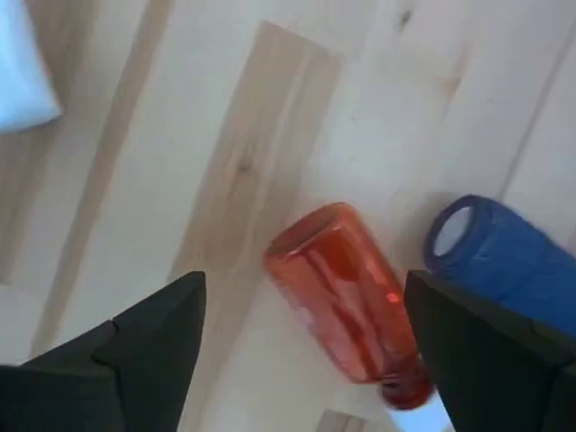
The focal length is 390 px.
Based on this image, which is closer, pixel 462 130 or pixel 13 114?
pixel 13 114

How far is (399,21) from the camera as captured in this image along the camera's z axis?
165 mm

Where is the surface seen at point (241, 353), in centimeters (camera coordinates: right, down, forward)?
(-2.1, 6.1, 17.2)

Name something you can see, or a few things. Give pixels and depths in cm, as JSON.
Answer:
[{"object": "navy roll", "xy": [527, 270], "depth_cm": 15.2}, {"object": "red vial", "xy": [345, 305], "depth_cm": 15.0}]

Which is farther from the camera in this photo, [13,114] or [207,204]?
[207,204]

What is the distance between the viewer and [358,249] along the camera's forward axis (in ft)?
0.496

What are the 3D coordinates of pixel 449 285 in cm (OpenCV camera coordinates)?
(3.9, 1.7, 9.6)

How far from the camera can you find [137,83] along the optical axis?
5.85 inches

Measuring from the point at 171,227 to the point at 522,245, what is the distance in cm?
13.9

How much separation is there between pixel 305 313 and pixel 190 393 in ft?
0.219

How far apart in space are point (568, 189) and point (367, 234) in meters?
0.109

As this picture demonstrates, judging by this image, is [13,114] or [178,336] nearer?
[178,336]

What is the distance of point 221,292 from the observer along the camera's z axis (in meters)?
0.166

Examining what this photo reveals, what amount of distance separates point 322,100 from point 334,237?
58 mm

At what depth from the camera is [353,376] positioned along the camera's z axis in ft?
0.518

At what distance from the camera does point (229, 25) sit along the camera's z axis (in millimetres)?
152

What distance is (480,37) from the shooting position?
6.79 inches

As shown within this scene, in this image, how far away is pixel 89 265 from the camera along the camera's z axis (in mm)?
154
